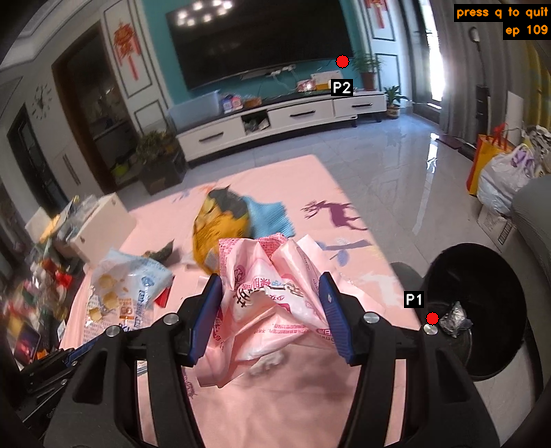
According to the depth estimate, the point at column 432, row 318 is 11.3 inches from the camera.
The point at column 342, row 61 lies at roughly 63.9 inches from the camera.
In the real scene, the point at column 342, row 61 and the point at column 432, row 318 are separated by 91.4 inches, point to point.
